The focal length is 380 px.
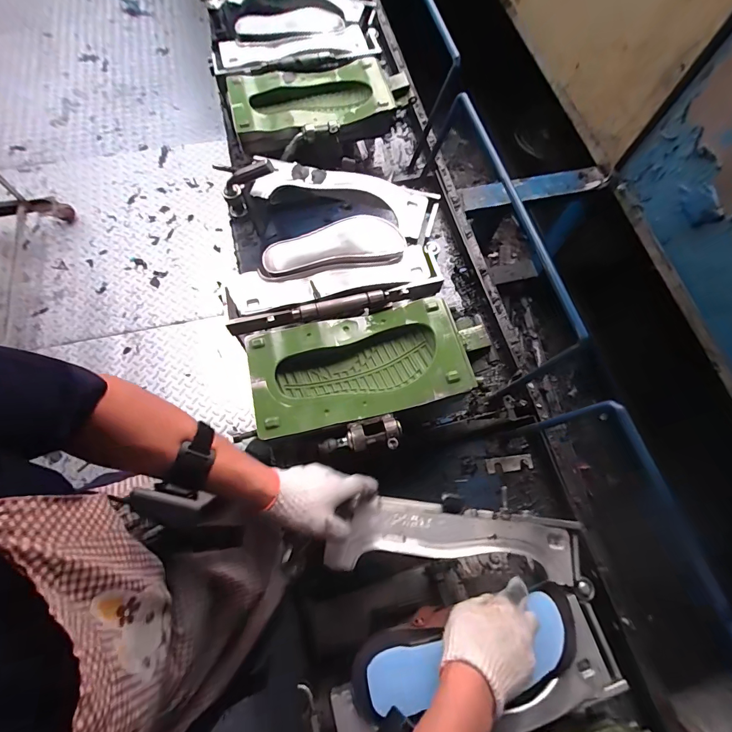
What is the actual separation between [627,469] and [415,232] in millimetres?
1285

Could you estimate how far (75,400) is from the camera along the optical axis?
13.07 inches

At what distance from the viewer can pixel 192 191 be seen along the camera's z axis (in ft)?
6.681

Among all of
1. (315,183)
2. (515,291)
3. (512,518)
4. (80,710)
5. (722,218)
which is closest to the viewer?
(80,710)

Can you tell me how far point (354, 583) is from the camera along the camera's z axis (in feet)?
2.114

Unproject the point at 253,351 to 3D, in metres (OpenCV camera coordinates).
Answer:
(-0.180, -0.023, 0.610)

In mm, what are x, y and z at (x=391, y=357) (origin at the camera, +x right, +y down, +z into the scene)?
(44, -14, 644)

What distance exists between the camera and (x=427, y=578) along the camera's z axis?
63.8 cm

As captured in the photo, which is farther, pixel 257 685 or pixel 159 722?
pixel 257 685

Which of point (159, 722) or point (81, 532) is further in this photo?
point (159, 722)

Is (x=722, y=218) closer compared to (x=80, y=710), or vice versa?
(x=80, y=710)

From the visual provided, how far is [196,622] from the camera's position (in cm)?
43.8

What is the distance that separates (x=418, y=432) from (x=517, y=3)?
62.53 inches

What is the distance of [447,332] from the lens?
0.618m

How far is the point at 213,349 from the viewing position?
1.636 metres

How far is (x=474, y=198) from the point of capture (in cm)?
110.1

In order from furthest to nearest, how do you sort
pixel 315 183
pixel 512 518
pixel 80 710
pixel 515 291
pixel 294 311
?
1. pixel 515 291
2. pixel 315 183
3. pixel 294 311
4. pixel 512 518
5. pixel 80 710

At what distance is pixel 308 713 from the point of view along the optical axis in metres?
0.472

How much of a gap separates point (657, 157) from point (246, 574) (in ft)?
4.430

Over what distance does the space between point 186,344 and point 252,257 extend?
0.898m

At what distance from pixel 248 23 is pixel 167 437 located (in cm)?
108.4

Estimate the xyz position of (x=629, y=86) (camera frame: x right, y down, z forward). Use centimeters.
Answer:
(72.9, -77.1, 105.0)

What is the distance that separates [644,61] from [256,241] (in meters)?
1.093
